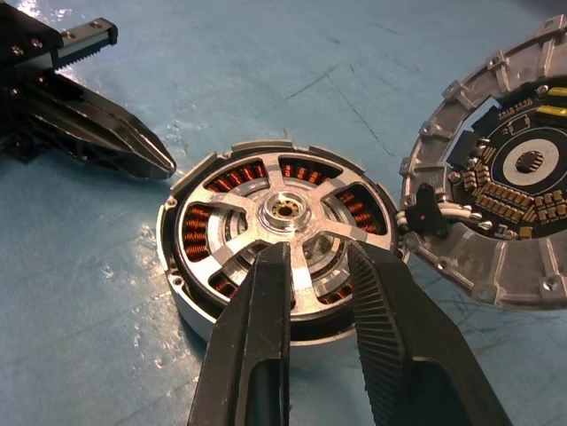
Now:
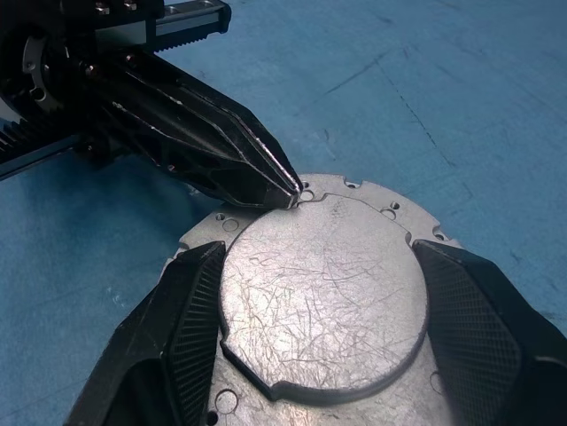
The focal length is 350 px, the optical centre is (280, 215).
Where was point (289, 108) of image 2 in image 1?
[252, 112]
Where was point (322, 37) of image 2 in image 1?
[279, 55]
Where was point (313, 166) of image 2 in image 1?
hidden
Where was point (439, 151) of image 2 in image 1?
[381, 144]
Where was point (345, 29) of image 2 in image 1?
[299, 49]
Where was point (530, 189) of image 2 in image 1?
hidden
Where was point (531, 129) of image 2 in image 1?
hidden
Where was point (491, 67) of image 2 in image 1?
[424, 79]
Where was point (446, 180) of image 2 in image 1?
[387, 167]
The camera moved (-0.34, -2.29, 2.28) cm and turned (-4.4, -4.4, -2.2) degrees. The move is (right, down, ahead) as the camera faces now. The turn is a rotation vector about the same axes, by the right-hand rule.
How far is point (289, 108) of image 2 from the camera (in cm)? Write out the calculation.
In image 1: (252, 112)
Lens distortion: small
Without the rotation = (252, 112) rotated by (4.4, 4.4, 2.2) degrees = (283, 82)
Disparity in y = 82 - 108 = -26 px
Pixels from centre = 82 - 215 = -133 px
Depth = (focal length * move down - pixels from centre * move ahead) / disparity = (350 * (-2.29) - (-133) * 2.28) / (-26) = (-801.5 - (-303.24)) / (-26) = -498.26 / (-26) = 19.2 cm
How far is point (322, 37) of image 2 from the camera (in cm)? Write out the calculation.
In image 1: (279, 55)
Lens distortion: small
Without the rotation = (279, 55) rotated by (4.4, 4.4, 2.2) degrees = (313, 21)
Disparity in y = 21 - 37 = -16 px
Pixels from centre = 21 - 215 = -194 px
Depth = (focal length * move down - pixels from centre * move ahead) / disparity = (350 * (-2.29) - (-194) * 2.28) / (-16) = (-801.5 - (-442.32)) / (-16) = -359.18 / (-16) = 22.4 cm
